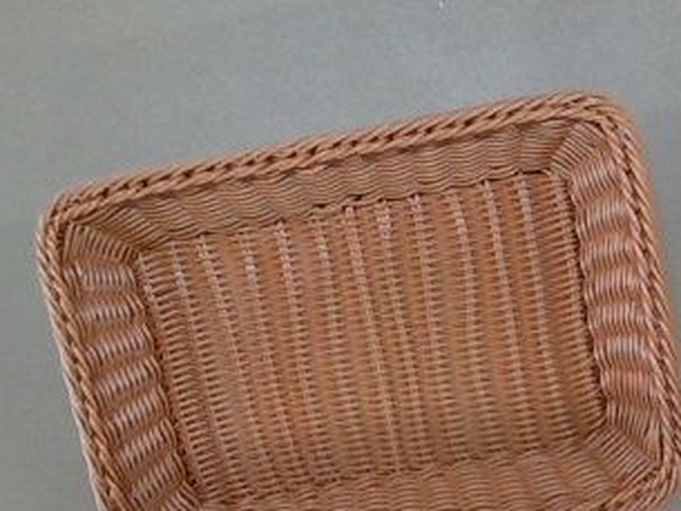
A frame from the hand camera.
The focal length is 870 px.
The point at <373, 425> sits 54.1cm from the camera.
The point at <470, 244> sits 53.2cm from the camera.
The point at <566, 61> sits 53.0cm from the camera.
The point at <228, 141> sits 55.3cm from the camera.
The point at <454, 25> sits 53.7cm from the camera.
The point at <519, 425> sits 53.3cm from the camera.
